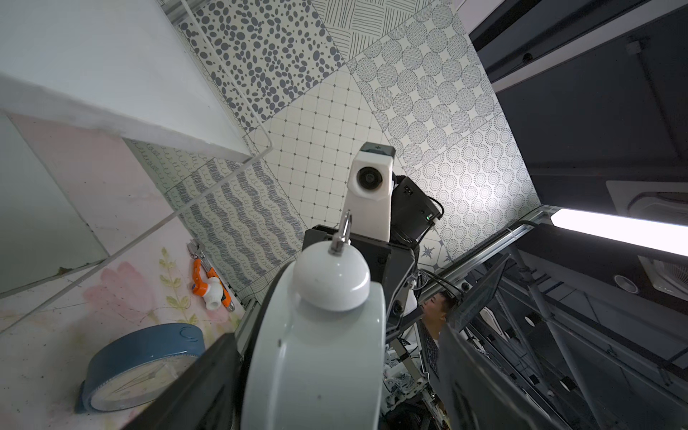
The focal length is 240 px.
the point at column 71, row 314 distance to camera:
328 millimetres.
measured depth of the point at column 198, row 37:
661 millimetres.
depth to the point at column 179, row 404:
63 millimetres.
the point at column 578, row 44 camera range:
1439 millimetres.
